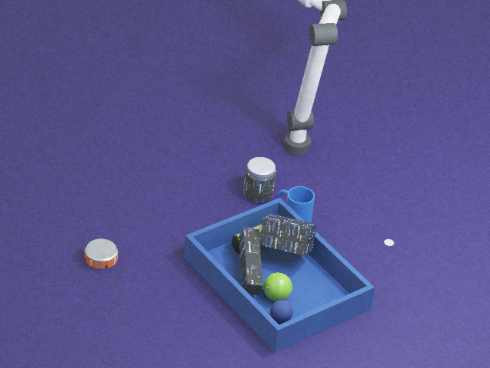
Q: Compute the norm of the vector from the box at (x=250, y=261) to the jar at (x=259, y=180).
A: Going straight from the box at (x=250, y=261) to the jar at (x=259, y=180) covers 0.31 m.
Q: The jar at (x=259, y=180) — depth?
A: The distance between the lens and the jar at (x=259, y=180) is 4.66 m.
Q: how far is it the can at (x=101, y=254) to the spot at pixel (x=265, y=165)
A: The can at (x=101, y=254) and the spot at pixel (x=265, y=165) are 0.52 m apart.
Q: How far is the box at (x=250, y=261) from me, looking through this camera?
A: The box at (x=250, y=261) lies at roughly 4.43 m from the camera.
